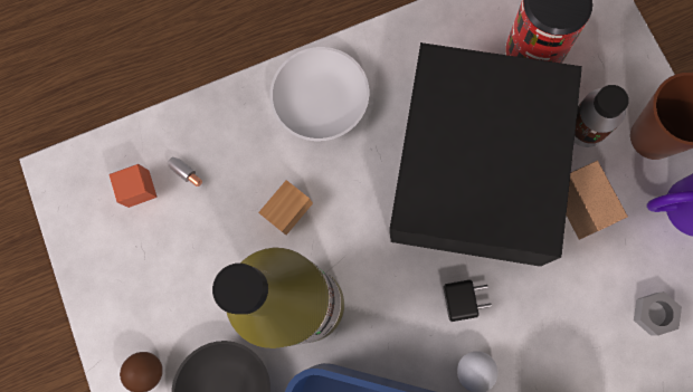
Q1. I want the one farther from the camera, pixel (402, 86) or the ball at pixel (477, 372).
A1. Pixel (402, 86)

Q2. I want the one farther from the camera, the bowl at pixel (319, 94) or pixel (100, 86).
A2. Pixel (100, 86)

Q3. I want the one farther from the camera, the block at pixel (285, 207) or pixel (170, 50).
A3. Pixel (170, 50)

Q4. I want the one farther from the camera, pixel (531, 44) or pixel (54, 141).
A4. Pixel (54, 141)

Q5. How far into the scene is pixel (298, 20), counting from the camera in cm? Round it.
A5. ~166 cm

